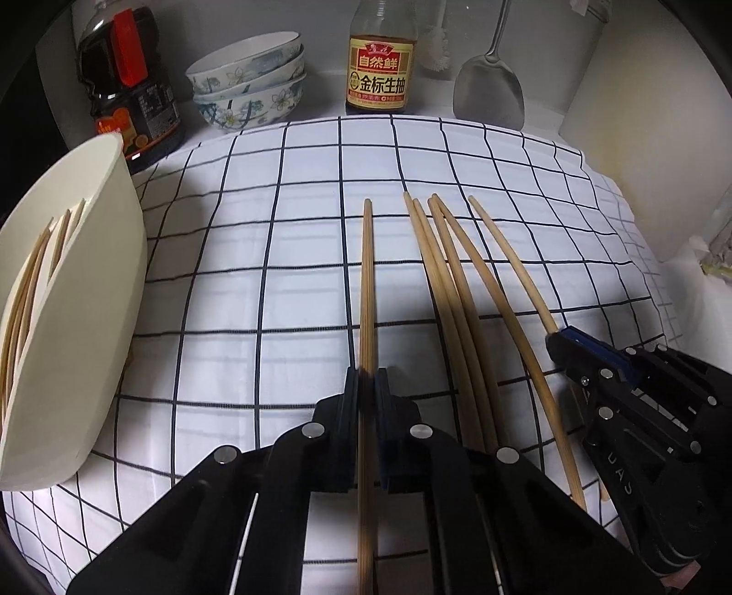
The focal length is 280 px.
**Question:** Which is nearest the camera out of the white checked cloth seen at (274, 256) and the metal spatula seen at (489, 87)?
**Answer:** The white checked cloth.

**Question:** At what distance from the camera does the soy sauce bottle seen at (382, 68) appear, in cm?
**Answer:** 18.9 cm.

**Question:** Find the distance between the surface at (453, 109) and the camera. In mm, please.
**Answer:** 243 mm.

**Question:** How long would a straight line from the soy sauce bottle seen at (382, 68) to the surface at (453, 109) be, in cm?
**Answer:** 9.8 cm.

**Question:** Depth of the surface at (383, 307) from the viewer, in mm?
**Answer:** 149 mm.

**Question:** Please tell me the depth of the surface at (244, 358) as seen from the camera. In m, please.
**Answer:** 0.131 m.

